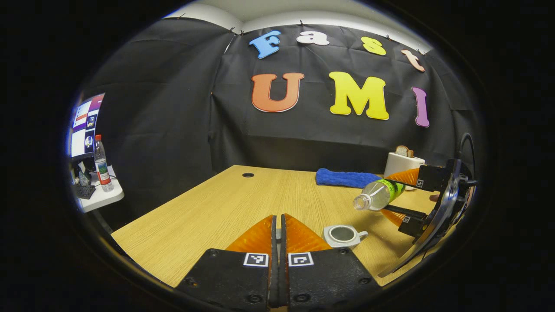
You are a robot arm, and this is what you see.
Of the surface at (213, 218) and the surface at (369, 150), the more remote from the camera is the surface at (369, 150).
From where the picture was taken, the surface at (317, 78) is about 604 millimetres away.
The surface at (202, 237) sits 198 millimetres from the camera.
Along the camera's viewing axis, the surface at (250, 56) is 658 millimetres out.
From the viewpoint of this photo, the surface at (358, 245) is 185 millimetres away.
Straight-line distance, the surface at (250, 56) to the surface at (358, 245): 1118 millimetres.
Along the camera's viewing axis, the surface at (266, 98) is 689 millimetres out.
